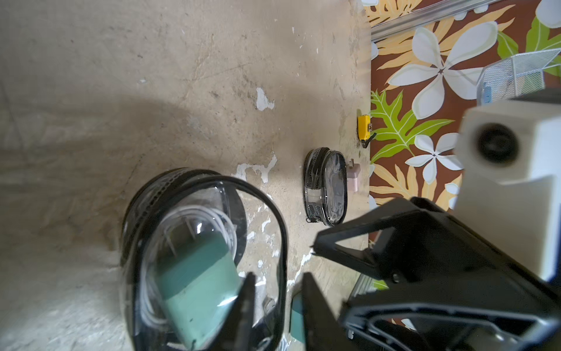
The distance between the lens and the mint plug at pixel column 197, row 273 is four inches.
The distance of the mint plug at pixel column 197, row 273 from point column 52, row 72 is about four inches.
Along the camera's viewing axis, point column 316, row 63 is twelve inches out.
